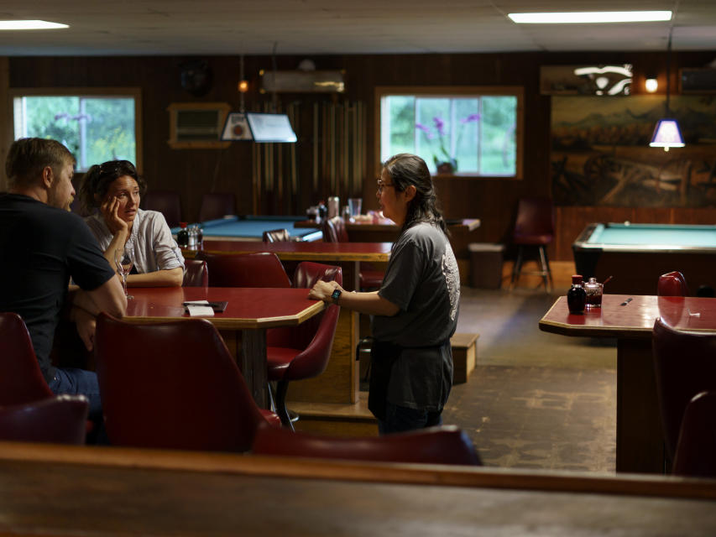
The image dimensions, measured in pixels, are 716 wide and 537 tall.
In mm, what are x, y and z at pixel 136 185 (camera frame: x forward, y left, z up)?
(4090, 970, 362)

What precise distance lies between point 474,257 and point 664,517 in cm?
880

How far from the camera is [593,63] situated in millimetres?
9986

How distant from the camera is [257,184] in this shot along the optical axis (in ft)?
36.4

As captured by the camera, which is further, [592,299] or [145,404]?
[592,299]

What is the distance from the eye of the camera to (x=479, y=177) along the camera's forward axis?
10562 mm

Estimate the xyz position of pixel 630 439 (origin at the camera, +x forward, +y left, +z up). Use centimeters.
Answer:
(348, -102, -64)

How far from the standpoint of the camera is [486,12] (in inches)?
275

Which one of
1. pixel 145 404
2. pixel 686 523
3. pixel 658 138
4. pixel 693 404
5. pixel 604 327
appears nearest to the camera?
pixel 686 523

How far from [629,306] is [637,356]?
412 millimetres

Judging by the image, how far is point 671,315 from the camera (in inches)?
139

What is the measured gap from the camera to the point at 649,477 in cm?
146

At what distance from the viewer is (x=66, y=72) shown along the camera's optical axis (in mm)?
11396

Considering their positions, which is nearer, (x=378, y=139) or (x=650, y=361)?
(x=650, y=361)

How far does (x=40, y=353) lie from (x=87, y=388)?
9.5 inches

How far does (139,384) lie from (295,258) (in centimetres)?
292

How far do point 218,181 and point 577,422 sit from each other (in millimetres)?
7199

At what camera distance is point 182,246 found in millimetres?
5881

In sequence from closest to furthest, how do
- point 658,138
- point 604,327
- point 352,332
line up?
point 604,327 < point 352,332 < point 658,138

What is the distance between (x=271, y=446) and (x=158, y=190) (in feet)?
33.0

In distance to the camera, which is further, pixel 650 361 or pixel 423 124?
pixel 423 124

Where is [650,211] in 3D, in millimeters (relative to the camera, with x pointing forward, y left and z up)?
(10087, -3174, 616)

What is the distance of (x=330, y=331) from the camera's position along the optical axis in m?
3.91
